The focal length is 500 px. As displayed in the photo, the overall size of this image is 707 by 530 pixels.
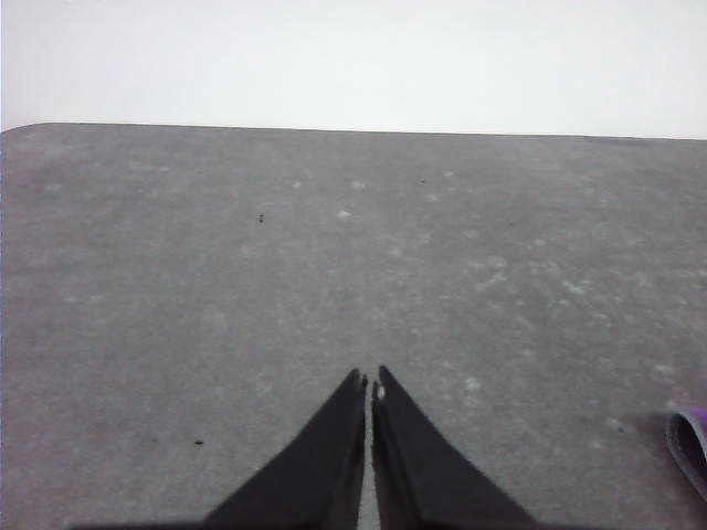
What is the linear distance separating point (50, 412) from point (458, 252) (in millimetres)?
310

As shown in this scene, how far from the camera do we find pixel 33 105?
0.654m

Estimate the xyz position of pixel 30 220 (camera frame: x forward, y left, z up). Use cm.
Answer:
(44.0, 29.4, 3.8)

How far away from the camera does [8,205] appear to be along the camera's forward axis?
461 millimetres

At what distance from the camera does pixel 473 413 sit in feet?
0.909

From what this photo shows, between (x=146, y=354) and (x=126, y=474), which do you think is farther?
(x=146, y=354)

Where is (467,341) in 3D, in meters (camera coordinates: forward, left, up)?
(0.330, -0.066, -0.051)

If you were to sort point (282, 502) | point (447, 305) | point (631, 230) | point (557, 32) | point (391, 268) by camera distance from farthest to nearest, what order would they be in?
point (557, 32), point (631, 230), point (391, 268), point (447, 305), point (282, 502)

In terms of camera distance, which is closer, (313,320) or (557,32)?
(313,320)

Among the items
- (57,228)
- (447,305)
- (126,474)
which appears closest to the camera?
(126,474)

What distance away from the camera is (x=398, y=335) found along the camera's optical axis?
332 millimetres

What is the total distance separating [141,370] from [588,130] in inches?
26.38

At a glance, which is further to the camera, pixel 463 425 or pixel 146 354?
pixel 146 354

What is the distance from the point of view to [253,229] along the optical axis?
1.466 ft

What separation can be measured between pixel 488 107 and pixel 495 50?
0.073 m

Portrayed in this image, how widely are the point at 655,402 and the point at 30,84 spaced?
0.757 m

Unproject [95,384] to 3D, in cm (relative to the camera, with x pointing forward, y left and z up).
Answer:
(28.2, 15.2, -6.7)

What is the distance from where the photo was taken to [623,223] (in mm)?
494

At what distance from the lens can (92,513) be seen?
218 mm

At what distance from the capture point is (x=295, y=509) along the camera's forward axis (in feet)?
0.230

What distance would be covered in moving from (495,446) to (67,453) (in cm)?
21.1

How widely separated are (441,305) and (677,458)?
0.541 feet

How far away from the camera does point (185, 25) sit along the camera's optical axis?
0.619 meters
